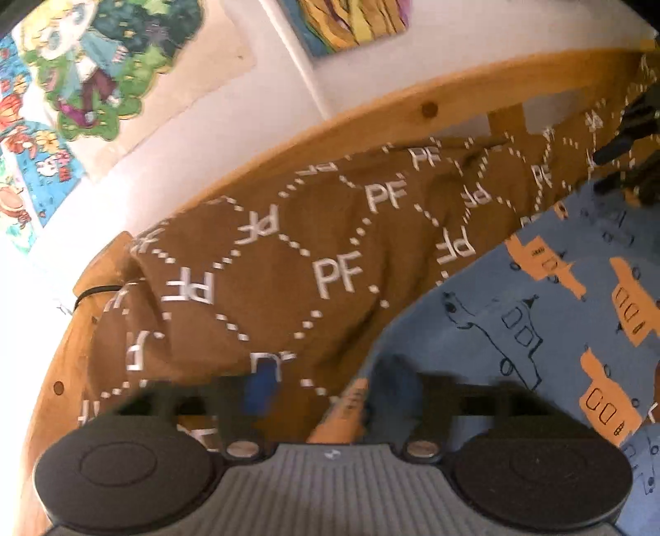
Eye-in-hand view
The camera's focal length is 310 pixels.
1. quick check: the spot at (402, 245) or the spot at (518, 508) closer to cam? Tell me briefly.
The spot at (518, 508) is closest.
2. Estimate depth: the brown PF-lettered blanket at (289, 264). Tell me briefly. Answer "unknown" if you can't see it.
Its depth is about 20.4 cm.
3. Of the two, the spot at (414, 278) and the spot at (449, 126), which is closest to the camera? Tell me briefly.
The spot at (414, 278), by the look of it.
